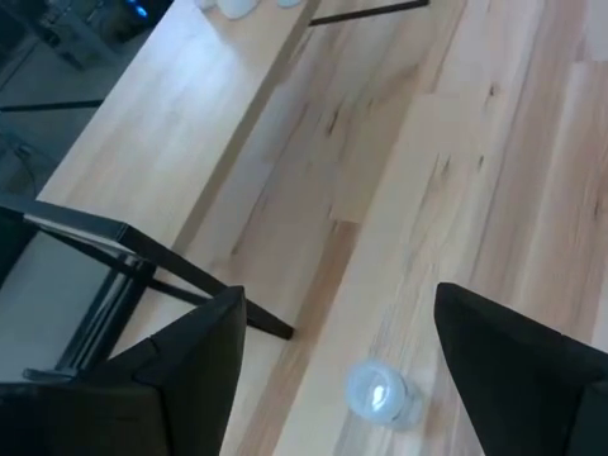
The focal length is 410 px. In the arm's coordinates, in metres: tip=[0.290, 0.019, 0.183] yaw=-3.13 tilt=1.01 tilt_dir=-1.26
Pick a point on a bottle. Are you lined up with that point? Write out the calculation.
Bottle: pixel (383, 398)
Spot straight below the gripper: (453, 422)
Gap right in the picture ≈ -0.028 m
Gap up in the picture ≈ 0.006 m
Picture right, in the arm's axes = (cos(yaw), sin(yaw)) = (cos(-3.13), sin(-3.13)) = (-1.000, -0.012)
Picture up, in the arm's axes = (-sin(yaw), cos(yaw)) = (0.012, -1.000)
Move = gap right * picture right + gap up * picture up = -0.028 * (-1.000, -0.012) + 0.006 * (0.012, -1.000) = (0.028, -0.006) m
New position = tip + move = (0.290, 0.019) + (0.028, -0.006) = (0.318, 0.013) m
Distance to move = sqrt(0.028^2 + (-0.006)^2) = 0.029 m
Lined up (within 0.02 m)? 0.029 >= 0.02, so no
